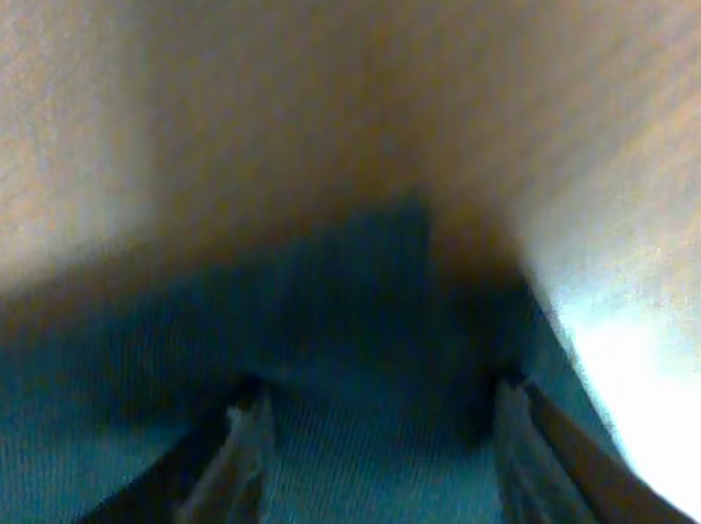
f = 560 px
> Could you estimate how far the dark fabric located at 4,446 is from the fingertips of the gripper?
2.8 in
